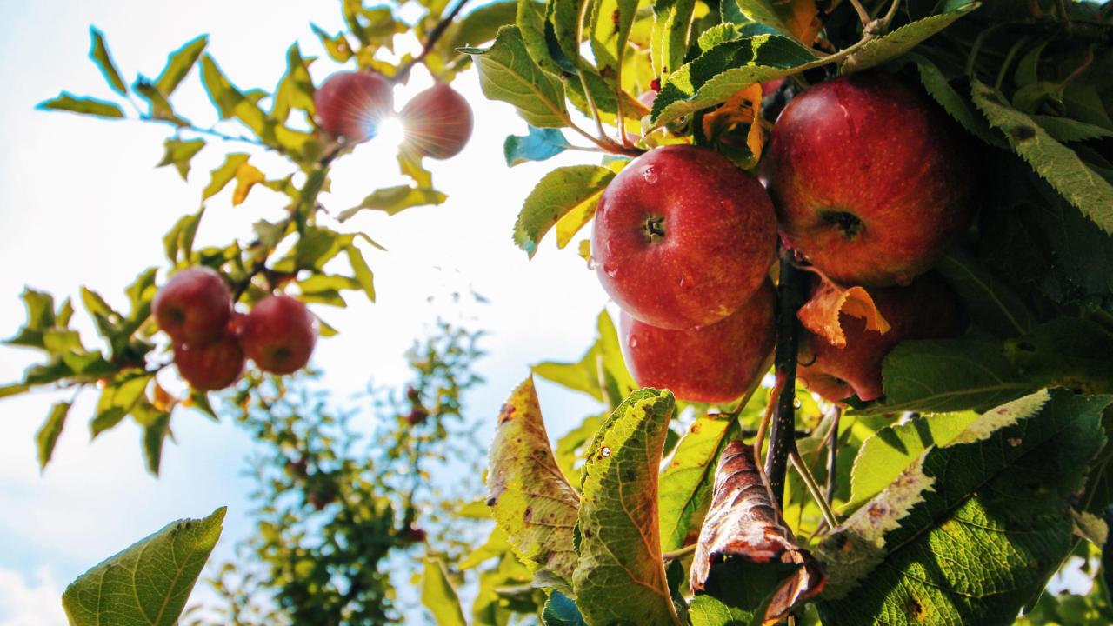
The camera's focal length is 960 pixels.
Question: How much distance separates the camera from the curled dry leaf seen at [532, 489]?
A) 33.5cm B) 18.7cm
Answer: A

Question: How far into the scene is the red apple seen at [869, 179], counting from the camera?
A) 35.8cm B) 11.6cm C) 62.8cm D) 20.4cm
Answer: A

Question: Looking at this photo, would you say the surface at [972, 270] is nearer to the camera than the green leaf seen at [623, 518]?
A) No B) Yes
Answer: A

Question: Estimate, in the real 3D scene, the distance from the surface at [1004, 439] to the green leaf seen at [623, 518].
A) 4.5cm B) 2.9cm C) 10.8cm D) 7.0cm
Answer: C

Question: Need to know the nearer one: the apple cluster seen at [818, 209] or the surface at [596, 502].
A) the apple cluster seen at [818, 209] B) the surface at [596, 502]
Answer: B

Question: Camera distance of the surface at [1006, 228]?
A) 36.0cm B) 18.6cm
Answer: A

